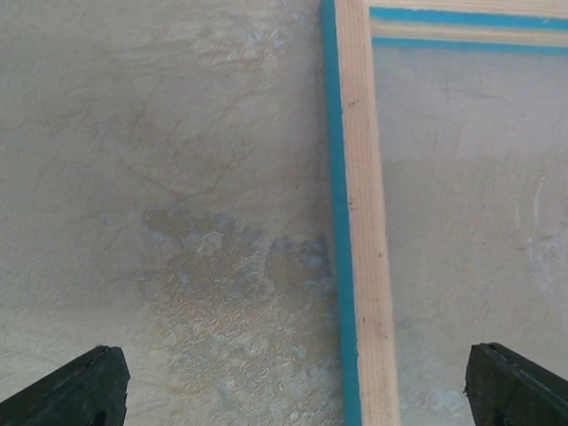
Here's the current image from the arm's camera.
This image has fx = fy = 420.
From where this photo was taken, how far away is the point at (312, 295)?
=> 0.160 m
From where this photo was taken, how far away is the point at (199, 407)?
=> 0.148 m
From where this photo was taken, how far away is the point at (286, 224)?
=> 0.163 m
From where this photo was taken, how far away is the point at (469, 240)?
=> 0.173 m
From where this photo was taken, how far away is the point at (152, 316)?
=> 0.151 m
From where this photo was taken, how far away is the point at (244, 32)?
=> 0.175 m
